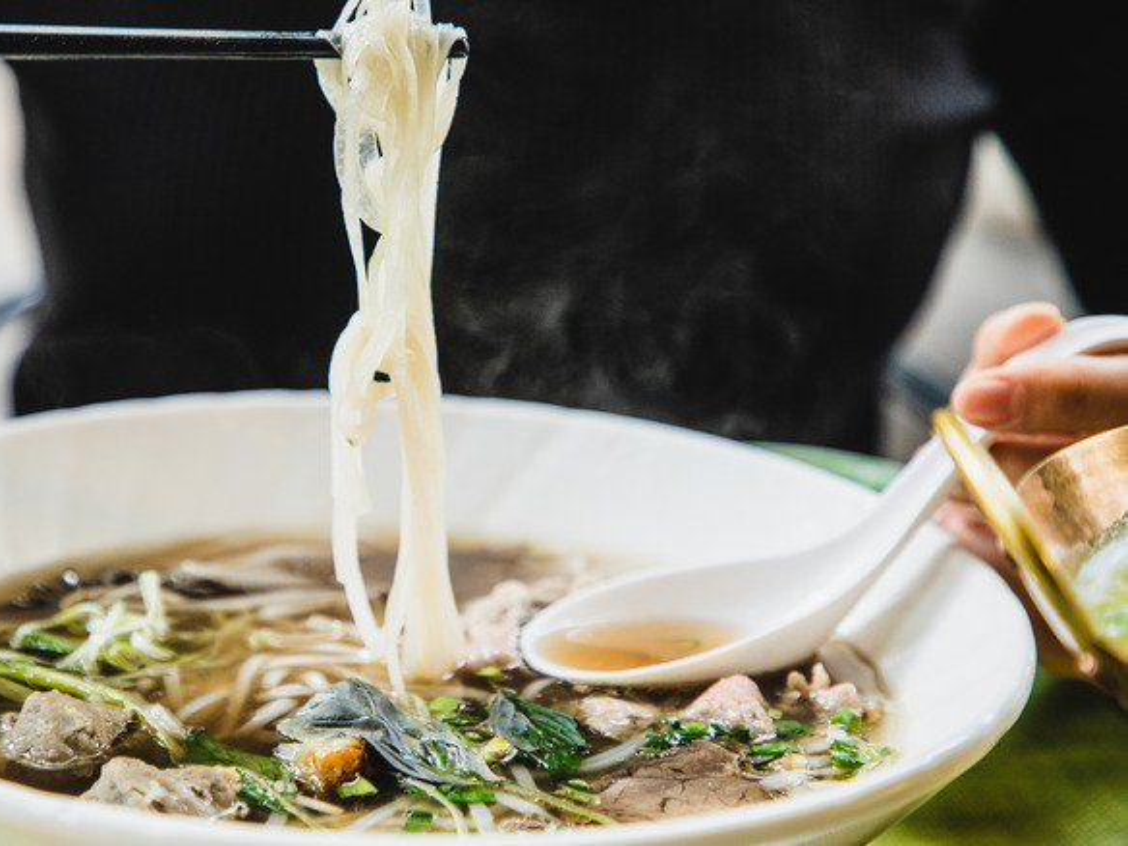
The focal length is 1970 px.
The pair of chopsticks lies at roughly 0.350 m from the camera.
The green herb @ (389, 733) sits 0.363 m from the camera.
